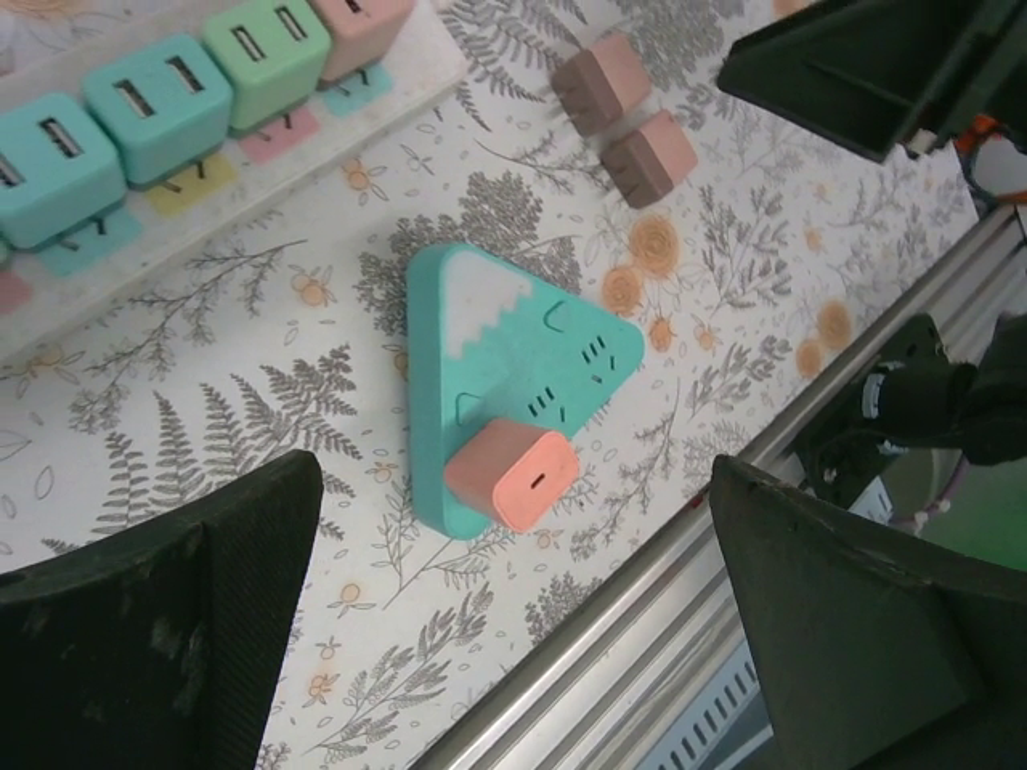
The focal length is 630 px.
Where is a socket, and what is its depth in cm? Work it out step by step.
Pixel: (507, 345)
Opposite edges: (422, 519), (541, 281)
Size in the image = √((541 - 422)² + (519 - 281)²) = 266 px
Physical size ≈ 12.6 cm
Depth = focal length × physical size / size in the image = 630 × 12.6 / 266 = 29.8 cm
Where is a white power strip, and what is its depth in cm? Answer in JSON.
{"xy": [426, 64], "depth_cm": 29.1}
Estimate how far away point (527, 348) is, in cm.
30.0
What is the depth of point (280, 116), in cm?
25.9
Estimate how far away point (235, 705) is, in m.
0.105
